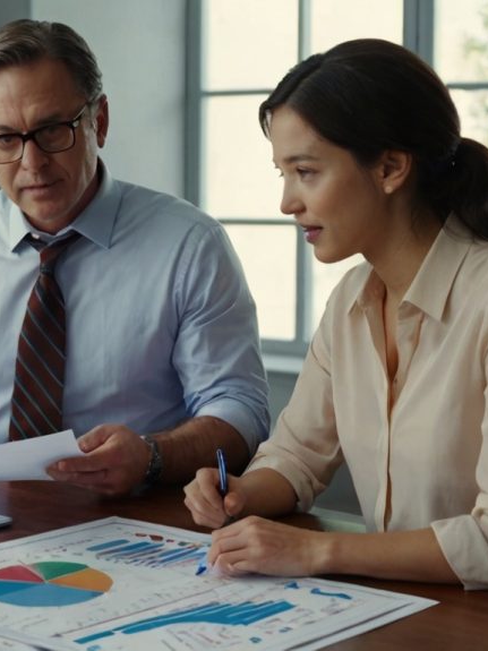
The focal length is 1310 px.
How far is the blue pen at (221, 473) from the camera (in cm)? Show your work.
Opposite edges: (219, 447), (223, 499)
Real size parallel to the image plane ≈ 6.8 cm
Size in pixels = √((223 − 219)² + (499 − 447)²) = 52 px
Depth = focal length × real size / size in pixels = 1310 × 6.8 / 52 = 171.3 cm
